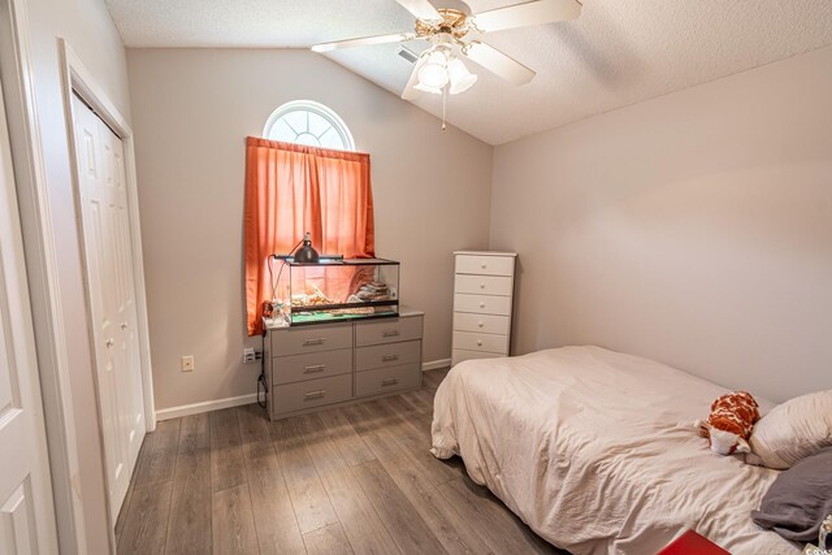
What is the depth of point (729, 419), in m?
1.46
